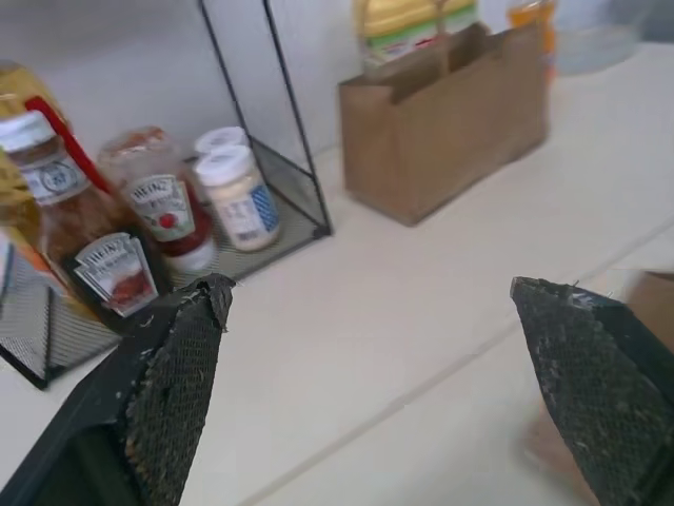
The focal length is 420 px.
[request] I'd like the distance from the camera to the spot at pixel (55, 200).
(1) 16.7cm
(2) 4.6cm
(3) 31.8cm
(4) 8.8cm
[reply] 3
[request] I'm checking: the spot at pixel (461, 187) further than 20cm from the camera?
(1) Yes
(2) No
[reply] 1
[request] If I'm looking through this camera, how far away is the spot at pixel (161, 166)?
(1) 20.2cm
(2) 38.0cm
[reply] 2
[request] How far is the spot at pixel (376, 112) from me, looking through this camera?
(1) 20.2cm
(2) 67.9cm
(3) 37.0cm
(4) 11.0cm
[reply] 3
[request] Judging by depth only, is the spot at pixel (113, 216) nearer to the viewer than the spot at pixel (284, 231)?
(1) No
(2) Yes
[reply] 2
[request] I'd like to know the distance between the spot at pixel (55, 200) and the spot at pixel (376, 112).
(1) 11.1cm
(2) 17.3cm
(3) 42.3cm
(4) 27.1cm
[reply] 4
